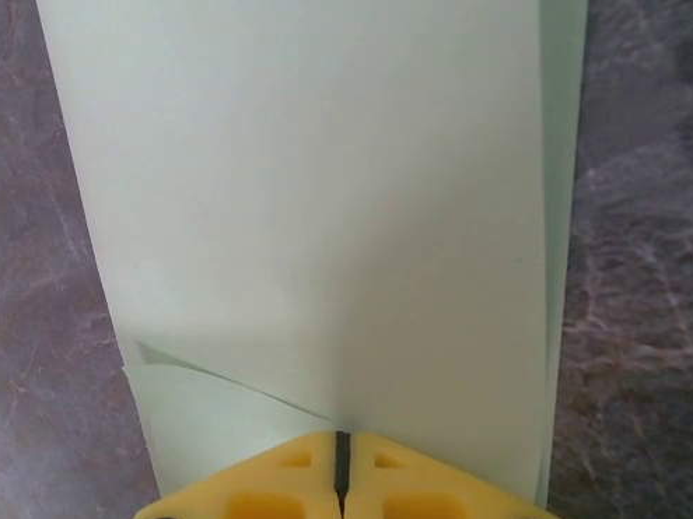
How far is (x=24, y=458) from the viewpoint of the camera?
205mm

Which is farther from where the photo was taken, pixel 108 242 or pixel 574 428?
pixel 108 242

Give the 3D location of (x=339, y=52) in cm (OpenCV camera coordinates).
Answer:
(-0.1, -2.7, 7.2)

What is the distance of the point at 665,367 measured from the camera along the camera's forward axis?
2.36 inches

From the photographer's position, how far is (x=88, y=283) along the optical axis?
13.5 cm

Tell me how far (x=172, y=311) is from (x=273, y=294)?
0.032 m

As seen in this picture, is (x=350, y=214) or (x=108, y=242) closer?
(x=350, y=214)

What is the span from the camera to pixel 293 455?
0.267 ft

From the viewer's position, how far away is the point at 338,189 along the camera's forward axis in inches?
3.11

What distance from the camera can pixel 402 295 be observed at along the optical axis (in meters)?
0.078

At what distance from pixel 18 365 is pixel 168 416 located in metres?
0.084

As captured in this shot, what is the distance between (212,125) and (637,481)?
0.261 feet

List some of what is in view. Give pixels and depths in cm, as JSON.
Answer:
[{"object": "paper", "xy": [315, 160], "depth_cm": 8.0}]

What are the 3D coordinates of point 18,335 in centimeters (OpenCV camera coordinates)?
(-10.4, 2.4, 17.3)

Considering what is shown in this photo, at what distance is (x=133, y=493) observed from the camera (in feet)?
0.506

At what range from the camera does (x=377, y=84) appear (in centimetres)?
7.0

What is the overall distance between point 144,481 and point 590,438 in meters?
0.123

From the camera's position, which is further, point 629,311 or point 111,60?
point 111,60
